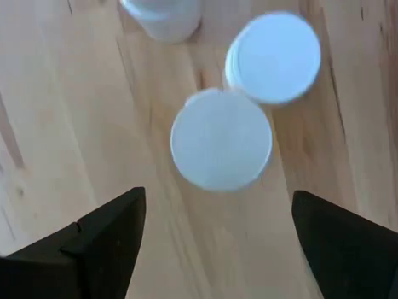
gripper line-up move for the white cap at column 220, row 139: Left 0.000m, then up 0.021m
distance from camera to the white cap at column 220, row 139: 0.121m
